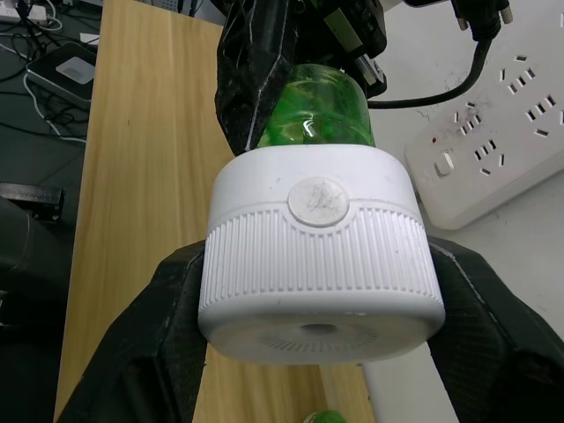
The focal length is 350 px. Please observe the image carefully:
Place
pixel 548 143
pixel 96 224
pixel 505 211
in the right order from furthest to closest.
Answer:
1. pixel 96 224
2. pixel 505 211
3. pixel 548 143

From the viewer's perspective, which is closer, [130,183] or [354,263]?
[354,263]

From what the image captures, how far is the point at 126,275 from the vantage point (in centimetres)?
31.8

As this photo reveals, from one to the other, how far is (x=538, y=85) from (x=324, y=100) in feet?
0.620

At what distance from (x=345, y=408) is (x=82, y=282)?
28.0cm

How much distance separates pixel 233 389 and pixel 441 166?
0.863ft

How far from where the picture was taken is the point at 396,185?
0.253ft

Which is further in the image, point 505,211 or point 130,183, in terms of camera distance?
point 130,183

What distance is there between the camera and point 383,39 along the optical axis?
15.2 centimetres

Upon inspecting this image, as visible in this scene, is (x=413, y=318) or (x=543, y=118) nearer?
(x=413, y=318)

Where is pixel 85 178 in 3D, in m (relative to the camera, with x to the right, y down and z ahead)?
(-0.205, -0.034, 0.354)

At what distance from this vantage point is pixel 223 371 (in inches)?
12.26

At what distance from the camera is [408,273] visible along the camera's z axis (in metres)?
0.066

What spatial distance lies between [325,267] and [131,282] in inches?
11.73

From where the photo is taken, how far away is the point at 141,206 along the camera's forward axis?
0.360 meters

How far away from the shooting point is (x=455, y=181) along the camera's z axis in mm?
268

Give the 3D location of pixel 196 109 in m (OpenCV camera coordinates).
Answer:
(-0.121, -0.140, 0.472)

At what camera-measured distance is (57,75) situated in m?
1.089

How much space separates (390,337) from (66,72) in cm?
135.4

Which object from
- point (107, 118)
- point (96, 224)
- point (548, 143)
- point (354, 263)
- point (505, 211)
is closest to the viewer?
point (354, 263)

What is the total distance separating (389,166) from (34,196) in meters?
0.959

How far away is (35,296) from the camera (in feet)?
1.529

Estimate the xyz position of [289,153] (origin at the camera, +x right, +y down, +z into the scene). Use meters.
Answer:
(0.001, -0.013, 0.078)
